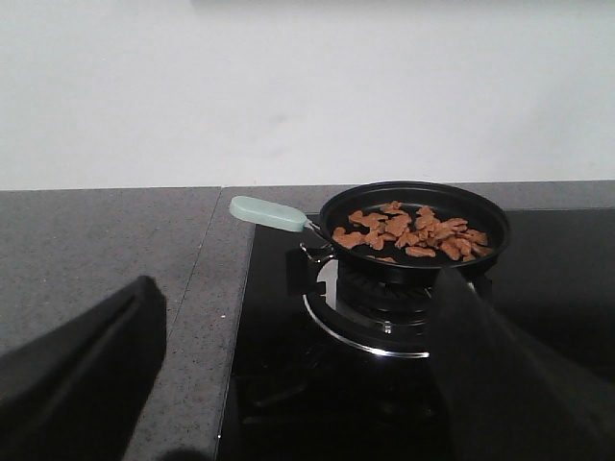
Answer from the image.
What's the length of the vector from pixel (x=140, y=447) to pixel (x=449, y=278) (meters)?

My estimate is 0.299 meters.

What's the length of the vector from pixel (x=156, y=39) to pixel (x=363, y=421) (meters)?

My estimate is 0.514 meters.

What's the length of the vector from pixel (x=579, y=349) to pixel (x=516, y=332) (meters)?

My estimate is 0.369 meters.

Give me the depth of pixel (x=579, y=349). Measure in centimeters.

Maybe 39.1 centimeters.

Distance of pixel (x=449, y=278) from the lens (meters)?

Looks like 0.111 meters.

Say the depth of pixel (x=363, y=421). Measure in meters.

About 0.336 meters from the camera.

